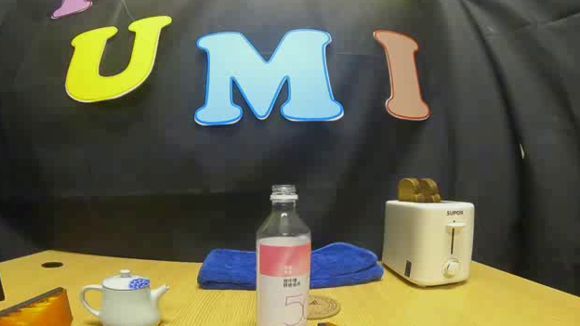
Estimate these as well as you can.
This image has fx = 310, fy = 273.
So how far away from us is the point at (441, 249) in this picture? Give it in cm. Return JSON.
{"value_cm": 42.3}

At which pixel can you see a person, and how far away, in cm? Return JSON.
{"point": null, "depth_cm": null}

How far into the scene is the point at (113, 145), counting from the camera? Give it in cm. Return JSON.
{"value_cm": 61.5}

